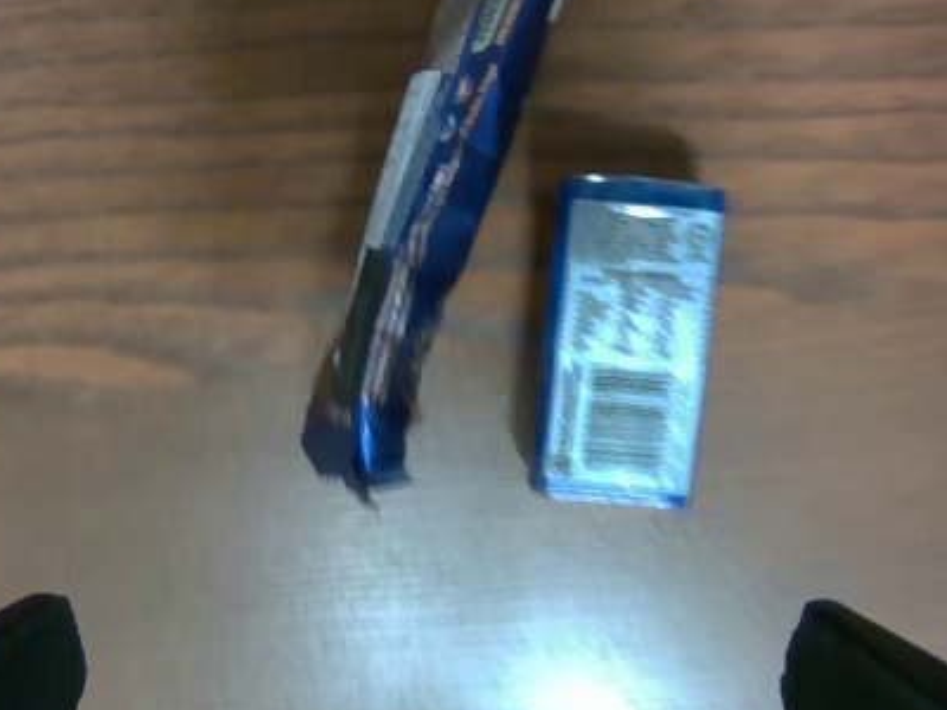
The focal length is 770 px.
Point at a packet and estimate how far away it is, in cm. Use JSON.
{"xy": [633, 349], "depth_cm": 18.1}
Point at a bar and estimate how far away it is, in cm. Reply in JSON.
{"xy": [441, 202], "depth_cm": 17.5}
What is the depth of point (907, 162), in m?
0.198
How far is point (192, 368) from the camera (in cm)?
20.8
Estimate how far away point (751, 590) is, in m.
0.212
